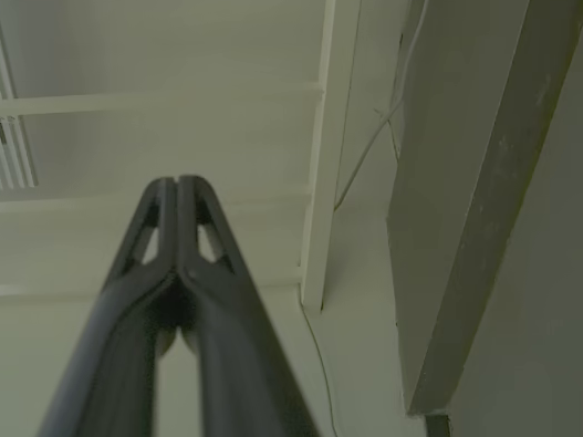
Please give distance of point [146, 34] from point [154, 68]. Answer in mm.
Answer: 67
Who's closer to the camera, point [370, 112] or point [146, 34]?
Answer: point [146, 34]
Estimate the camera's range to point [257, 75]. Answer in mm.
Answer: 1029
